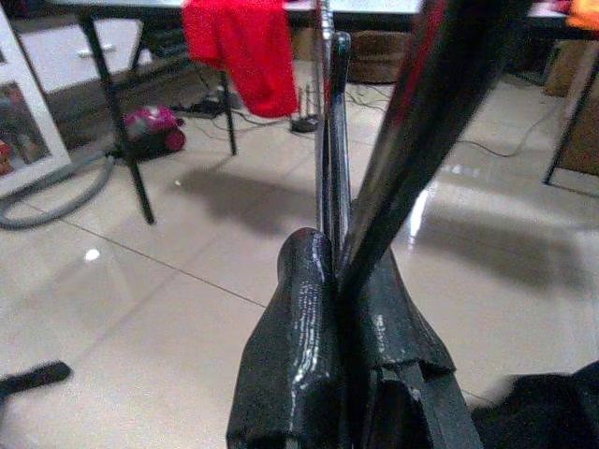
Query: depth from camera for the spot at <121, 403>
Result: The spot at <121, 403> sits about 85.3 centimeters away.
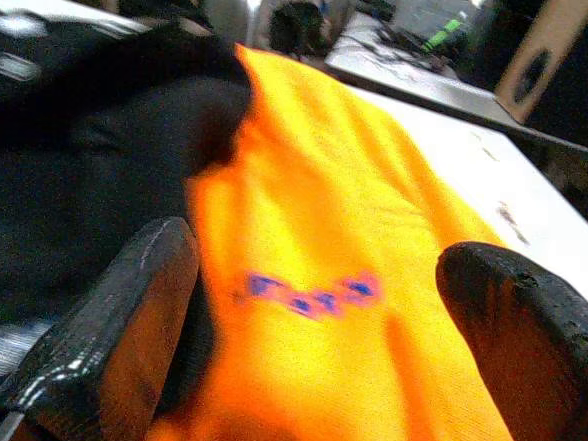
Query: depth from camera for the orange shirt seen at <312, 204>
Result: The orange shirt seen at <312, 204> sits about 17.7 centimeters away.
